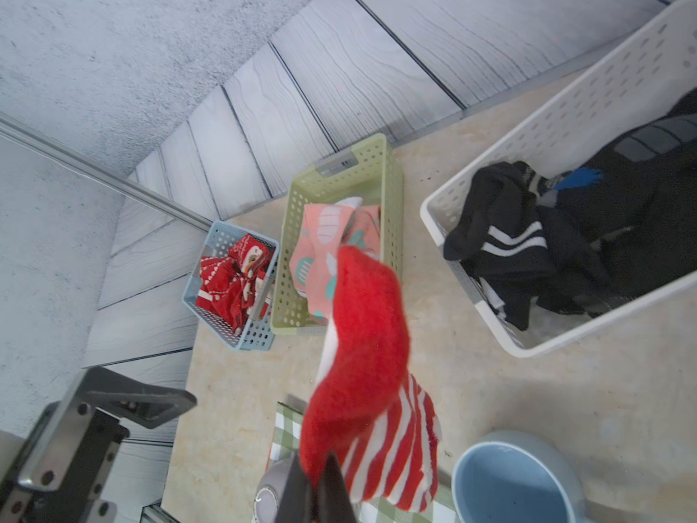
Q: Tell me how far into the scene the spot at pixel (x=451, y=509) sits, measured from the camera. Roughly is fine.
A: Approximately 34 centimeters.
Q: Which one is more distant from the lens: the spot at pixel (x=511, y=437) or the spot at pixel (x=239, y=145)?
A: The spot at pixel (x=239, y=145) lies farther out.
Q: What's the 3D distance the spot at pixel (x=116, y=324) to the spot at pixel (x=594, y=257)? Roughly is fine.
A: ~87 centimeters
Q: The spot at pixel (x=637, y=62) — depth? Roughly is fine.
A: Roughly 36 centimeters.
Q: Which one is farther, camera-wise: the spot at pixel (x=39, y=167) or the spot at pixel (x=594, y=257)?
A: It would be the spot at pixel (x=39, y=167).
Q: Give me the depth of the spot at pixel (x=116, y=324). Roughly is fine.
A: Maybe 67 centimeters.
